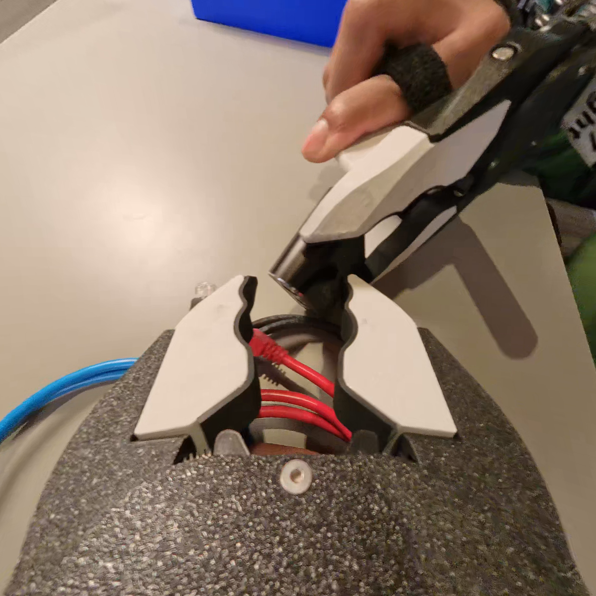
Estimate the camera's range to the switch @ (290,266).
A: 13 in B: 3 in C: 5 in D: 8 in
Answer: C
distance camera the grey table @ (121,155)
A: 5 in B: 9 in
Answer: B
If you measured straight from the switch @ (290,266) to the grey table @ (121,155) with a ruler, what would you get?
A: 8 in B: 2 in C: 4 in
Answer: A
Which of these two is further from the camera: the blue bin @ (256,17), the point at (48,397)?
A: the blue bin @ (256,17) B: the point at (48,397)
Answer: A
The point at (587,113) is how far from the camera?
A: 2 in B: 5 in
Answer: B
